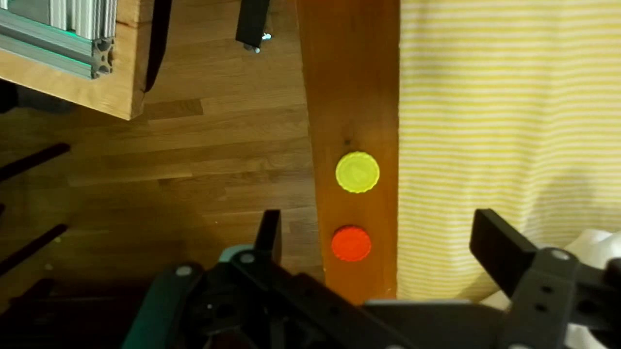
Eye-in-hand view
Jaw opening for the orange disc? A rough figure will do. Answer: 3 cm
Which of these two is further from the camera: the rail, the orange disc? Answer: The orange disc
